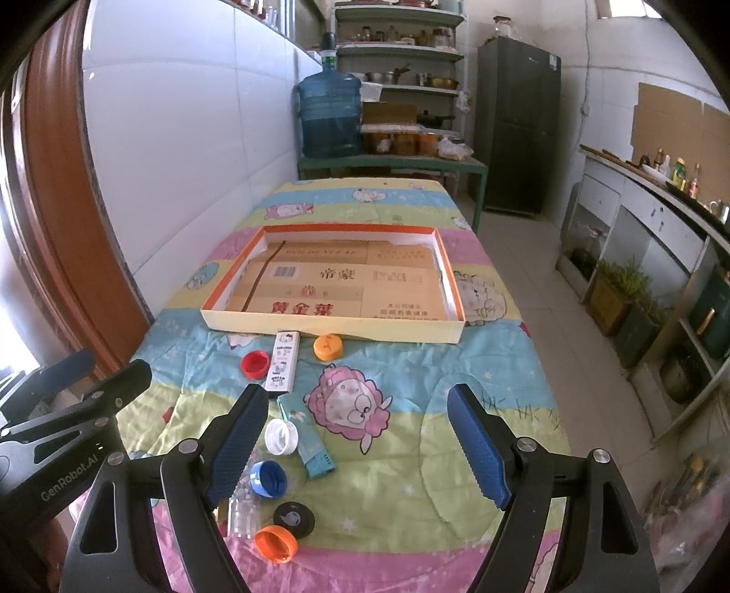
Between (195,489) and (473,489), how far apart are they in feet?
0.68

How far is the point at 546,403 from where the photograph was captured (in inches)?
9.01

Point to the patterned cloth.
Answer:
(456,447)

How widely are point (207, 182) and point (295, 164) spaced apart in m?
0.67

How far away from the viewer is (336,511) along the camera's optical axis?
0.17 meters

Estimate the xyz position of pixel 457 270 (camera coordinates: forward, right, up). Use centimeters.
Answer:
(40.6, 14.9, 6.4)

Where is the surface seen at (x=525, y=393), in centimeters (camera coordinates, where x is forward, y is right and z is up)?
(24.2, 16.8, -8.2)

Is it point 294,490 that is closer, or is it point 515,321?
point 294,490

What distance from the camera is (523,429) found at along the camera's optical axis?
21.3cm

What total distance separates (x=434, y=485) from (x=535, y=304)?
1253 millimetres

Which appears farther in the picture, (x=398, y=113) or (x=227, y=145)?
(x=398, y=113)

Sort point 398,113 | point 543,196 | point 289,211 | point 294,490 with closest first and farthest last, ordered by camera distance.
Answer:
point 294,490 → point 289,211 → point 398,113 → point 543,196

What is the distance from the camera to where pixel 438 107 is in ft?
5.93

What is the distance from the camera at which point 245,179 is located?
0.60m

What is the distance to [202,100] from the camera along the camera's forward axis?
35.4 cm

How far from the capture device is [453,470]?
19.3 centimetres

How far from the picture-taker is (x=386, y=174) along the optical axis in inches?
68.40

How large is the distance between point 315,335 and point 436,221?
0.38 metres
